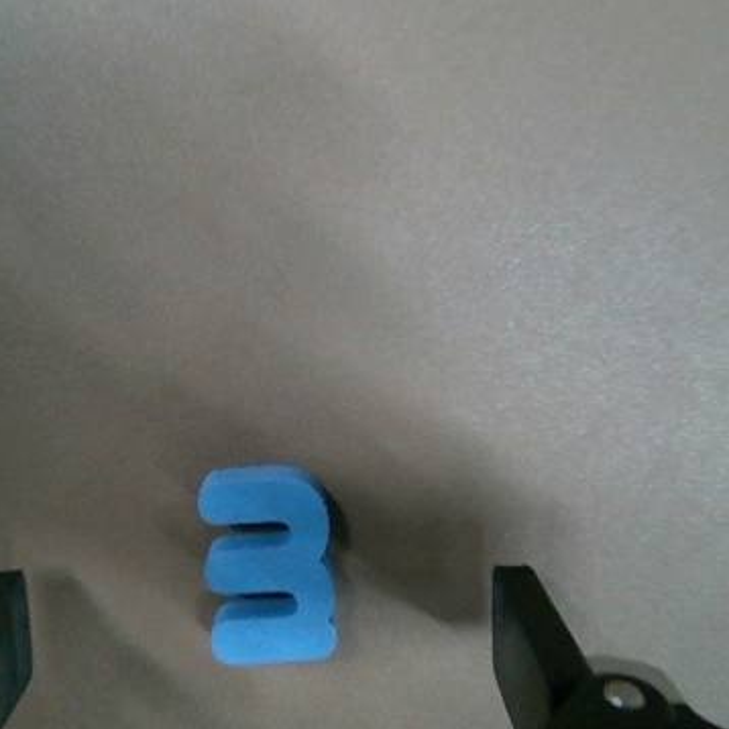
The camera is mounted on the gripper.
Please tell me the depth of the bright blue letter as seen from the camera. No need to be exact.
It's about 15 cm away.
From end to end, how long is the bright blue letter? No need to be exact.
Somewhere around 4 cm.
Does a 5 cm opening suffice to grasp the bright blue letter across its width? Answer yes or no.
yes
